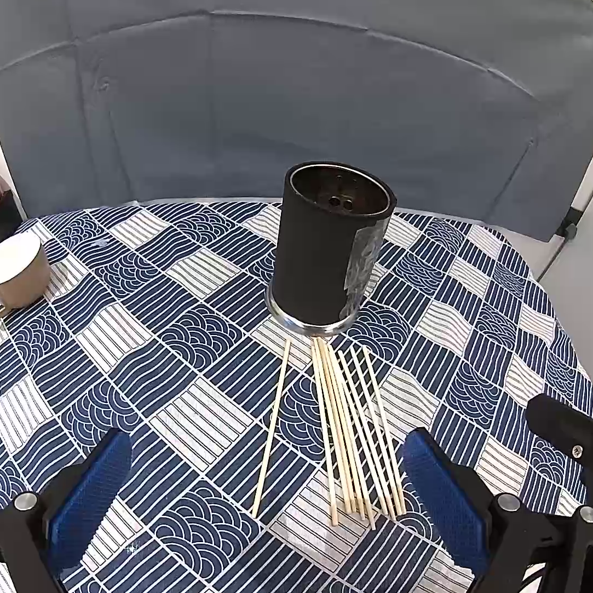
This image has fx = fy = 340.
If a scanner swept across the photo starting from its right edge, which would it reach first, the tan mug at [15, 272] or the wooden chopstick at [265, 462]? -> the wooden chopstick
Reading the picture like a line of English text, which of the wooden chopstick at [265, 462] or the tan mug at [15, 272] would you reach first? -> the tan mug
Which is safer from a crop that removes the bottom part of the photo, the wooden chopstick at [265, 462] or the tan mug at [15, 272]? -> the tan mug
